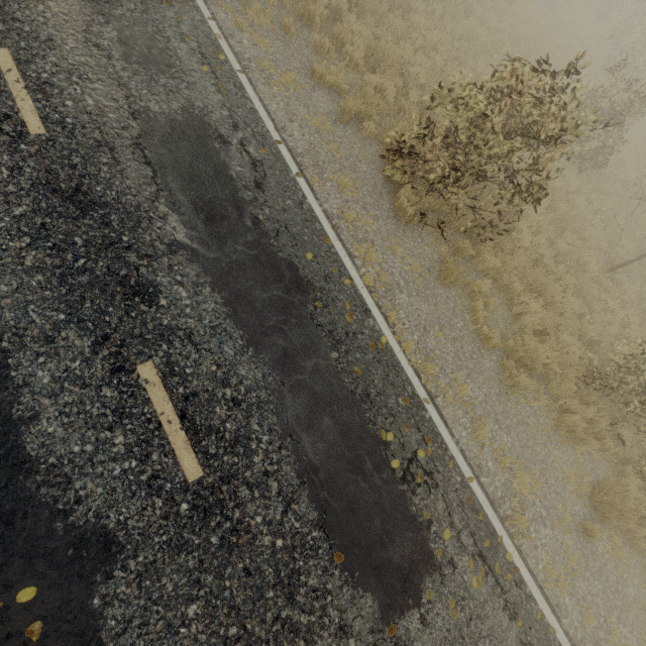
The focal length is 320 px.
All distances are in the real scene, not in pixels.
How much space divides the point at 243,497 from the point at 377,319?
11.2 feet

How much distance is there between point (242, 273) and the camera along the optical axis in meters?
4.89

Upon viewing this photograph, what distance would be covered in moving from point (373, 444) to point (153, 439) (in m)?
2.96

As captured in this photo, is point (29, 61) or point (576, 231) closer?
point (29, 61)

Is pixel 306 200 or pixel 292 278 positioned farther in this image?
pixel 306 200

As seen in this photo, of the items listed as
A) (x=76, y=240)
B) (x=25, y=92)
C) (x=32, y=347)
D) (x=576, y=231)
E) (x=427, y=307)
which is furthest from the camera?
(x=576, y=231)

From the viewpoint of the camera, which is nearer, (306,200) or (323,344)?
(323,344)

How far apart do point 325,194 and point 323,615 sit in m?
6.55

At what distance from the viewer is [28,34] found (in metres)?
4.77

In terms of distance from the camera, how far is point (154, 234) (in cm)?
452

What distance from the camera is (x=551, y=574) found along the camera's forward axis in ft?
17.8

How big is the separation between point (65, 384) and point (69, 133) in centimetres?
353

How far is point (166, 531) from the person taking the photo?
3477 millimetres

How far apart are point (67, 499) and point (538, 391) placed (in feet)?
26.8

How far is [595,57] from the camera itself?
16812mm

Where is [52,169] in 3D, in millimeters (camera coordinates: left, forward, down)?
(3566, 4266, -2033)

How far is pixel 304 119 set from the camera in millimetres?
6973

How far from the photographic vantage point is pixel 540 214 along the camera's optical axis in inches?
368

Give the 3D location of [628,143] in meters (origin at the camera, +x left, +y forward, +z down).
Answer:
(-13.53, 14.31, -7.94)

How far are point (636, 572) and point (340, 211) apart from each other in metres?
9.21

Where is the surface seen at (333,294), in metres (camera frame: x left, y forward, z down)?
(-0.18, 5.49, -0.49)

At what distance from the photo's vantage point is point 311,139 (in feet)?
22.5

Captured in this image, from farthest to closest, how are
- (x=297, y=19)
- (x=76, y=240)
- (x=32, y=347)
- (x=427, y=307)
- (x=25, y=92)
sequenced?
(x=297, y=19) → (x=427, y=307) → (x=25, y=92) → (x=76, y=240) → (x=32, y=347)
